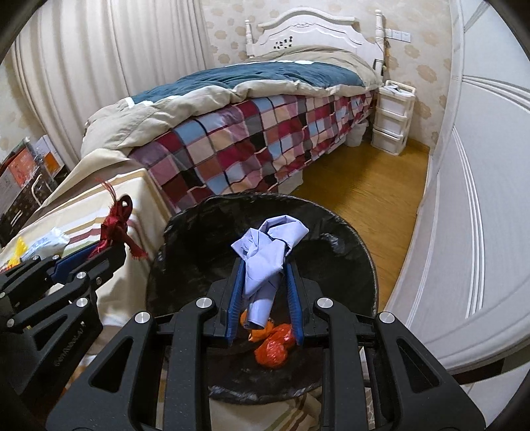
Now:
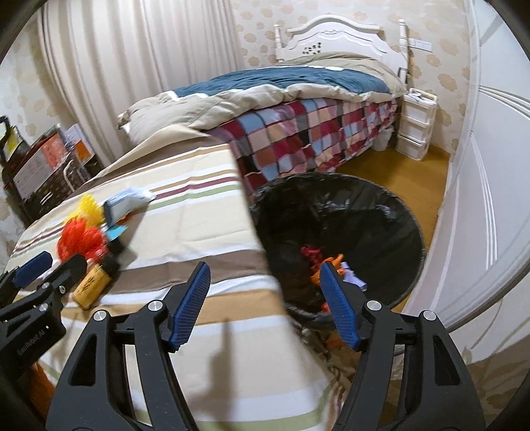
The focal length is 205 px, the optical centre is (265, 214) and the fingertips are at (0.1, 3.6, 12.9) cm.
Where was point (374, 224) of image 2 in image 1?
[321, 257]
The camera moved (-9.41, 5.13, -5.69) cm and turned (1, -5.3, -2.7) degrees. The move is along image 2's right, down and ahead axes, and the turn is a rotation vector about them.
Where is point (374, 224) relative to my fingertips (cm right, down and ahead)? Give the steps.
Match in image 1: (321, 257)
Lens distortion: large, but it has little effect on this depth
Without the rotation = (321, 257) rotated by (-1, 5.3, 2.7) degrees = (340, 265)
Parallax in y = 265 - 224 = 41 px
Pixels from centre = 265 - 214 = 51 px
Depth = (focal length * move down - pixels from centre * move ahead) / parallax = (205 * 5.13 - 51 * (-5.69)) / 41 = (1051.65 - (-290.19)) / 41 = 1341.84 / 41 = 32.7 cm
Right of the camera ≈ 19.3 cm
Down from the camera ≈ 1.9 cm
Offset = (right, down, depth) - fingertips = (19.3, 1.9, 32.7) - (0.1, 3.6, 12.9) = (19.2, -1.7, 19.8) cm
If I closed now, would that point be between the fingertips? no
